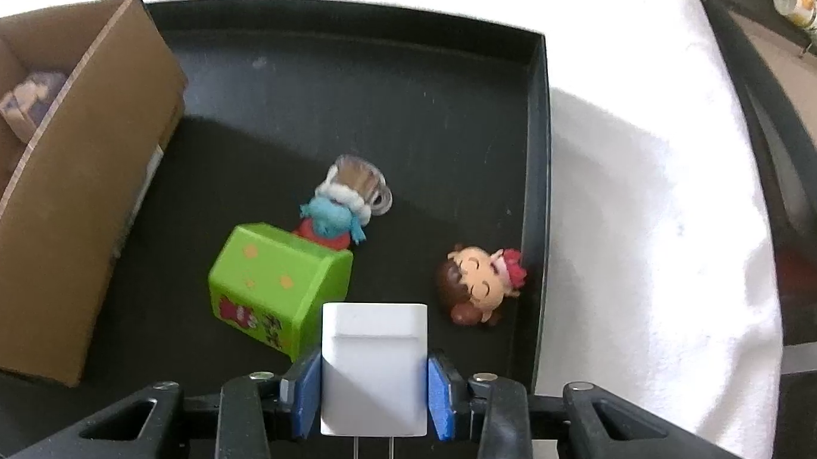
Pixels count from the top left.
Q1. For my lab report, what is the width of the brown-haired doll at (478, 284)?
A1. about 4.2 centimeters

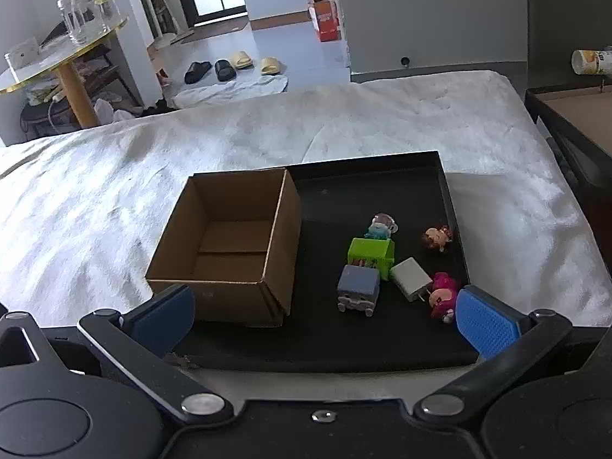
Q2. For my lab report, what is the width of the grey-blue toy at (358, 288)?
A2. about 4.9 centimeters

